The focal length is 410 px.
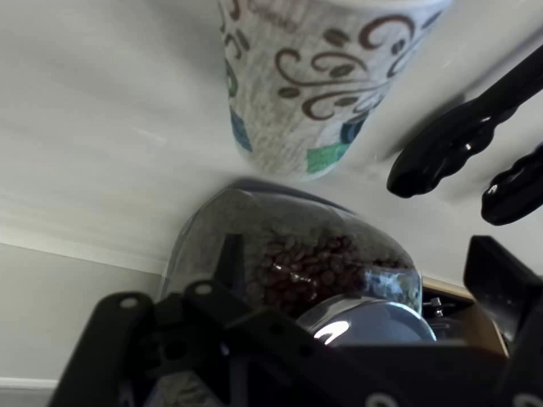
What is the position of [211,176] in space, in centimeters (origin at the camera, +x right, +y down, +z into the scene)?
(-4.2, -1.9, 28.9)

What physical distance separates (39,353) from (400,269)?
10.67 inches

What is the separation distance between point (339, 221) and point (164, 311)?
0.593ft

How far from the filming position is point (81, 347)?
0.09 m

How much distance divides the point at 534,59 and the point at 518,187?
4.54 inches

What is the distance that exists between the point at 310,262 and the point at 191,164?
0.10 meters

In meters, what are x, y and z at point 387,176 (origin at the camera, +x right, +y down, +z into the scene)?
(0.087, -0.020, 0.310)

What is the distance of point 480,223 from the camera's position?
380mm

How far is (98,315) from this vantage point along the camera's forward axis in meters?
0.10

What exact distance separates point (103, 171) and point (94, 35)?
0.335 feet

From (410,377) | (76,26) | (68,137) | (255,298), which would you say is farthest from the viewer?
(68,137)

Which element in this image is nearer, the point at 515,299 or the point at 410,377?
the point at 410,377

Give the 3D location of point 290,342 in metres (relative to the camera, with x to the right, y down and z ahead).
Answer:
(0.004, 0.029, 0.086)

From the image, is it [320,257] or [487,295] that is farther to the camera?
[320,257]

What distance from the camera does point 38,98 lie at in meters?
0.22

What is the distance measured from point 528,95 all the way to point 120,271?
0.34 metres

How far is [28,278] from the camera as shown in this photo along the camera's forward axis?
1.091 ft

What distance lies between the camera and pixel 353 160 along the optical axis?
0.29m

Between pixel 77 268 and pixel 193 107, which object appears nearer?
pixel 193 107

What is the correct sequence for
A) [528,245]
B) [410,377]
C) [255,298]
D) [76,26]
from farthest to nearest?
[528,245], [255,298], [76,26], [410,377]

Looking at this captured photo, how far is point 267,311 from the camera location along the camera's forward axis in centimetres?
9.8

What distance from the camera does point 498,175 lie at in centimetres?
31.9

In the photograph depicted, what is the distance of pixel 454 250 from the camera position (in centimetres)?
42.5
